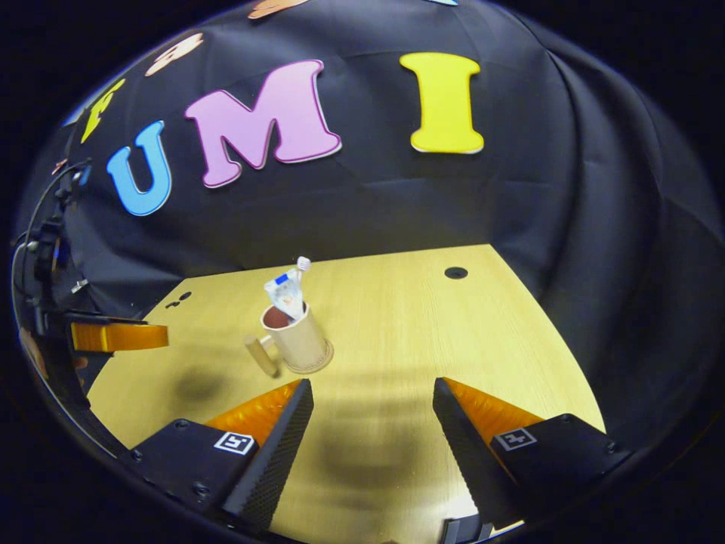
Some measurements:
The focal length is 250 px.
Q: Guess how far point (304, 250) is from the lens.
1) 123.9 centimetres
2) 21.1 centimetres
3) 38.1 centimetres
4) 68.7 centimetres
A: 4
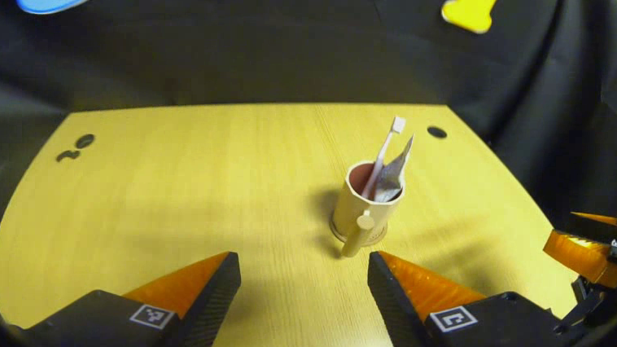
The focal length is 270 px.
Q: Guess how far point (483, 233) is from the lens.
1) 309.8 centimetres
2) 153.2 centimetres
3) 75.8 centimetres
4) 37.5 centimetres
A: 4
